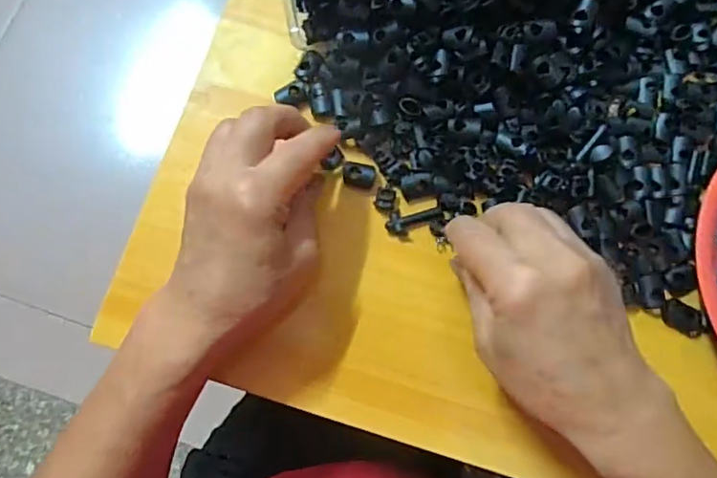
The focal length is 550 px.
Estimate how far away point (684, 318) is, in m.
0.326
